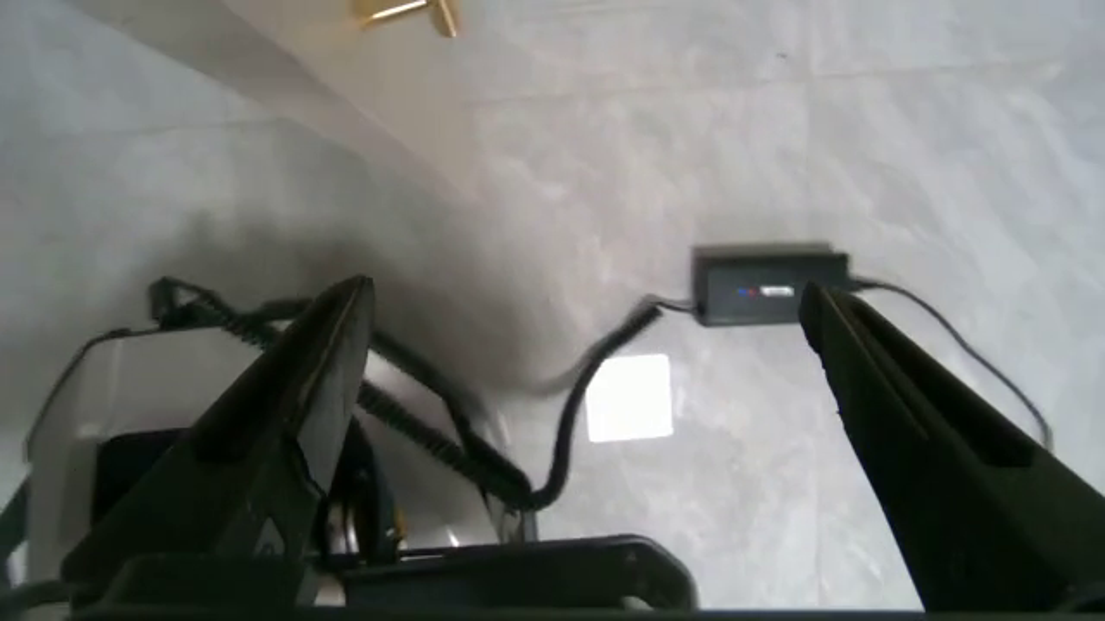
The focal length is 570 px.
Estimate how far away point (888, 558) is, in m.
0.895
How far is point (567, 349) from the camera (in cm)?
82.3
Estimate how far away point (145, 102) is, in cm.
73.4
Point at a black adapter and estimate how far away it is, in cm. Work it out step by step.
Location: (753, 278)
Edges: (770, 246), (774, 323)
Apparent span = sqrt((774 - 770)^2 + (323 - 246)^2) = 77 px
True span ≈ 11.3 cm
Distance from the camera = focal length * true span / apparent span = 570 * 11.3 / 77 = 83.6 cm
